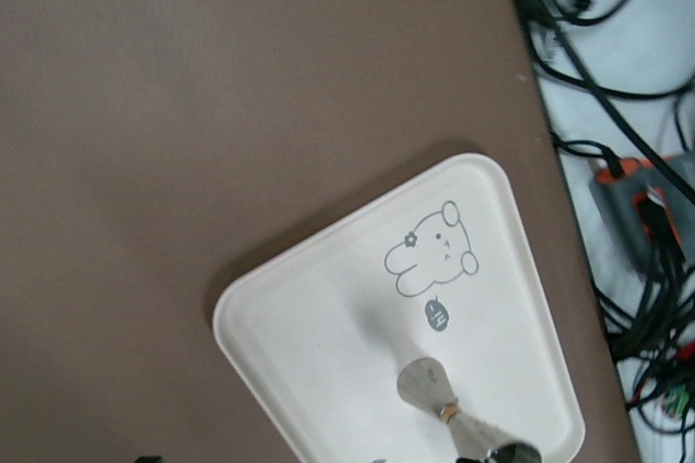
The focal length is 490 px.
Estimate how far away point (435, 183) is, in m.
0.33
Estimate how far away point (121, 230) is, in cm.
28.4
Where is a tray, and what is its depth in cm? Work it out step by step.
Pixel: (312, 336)
Edges: (287, 442), (545, 295)
Size in the image = sqrt((545 - 287)^2 + (442 - 295)^2) = 297 px
Physical size ≈ 22.3 cm
Depth = focal length * physical size / size in the image = 490 * 22.3 / 297 = 36.8 cm
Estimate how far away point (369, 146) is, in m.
0.31
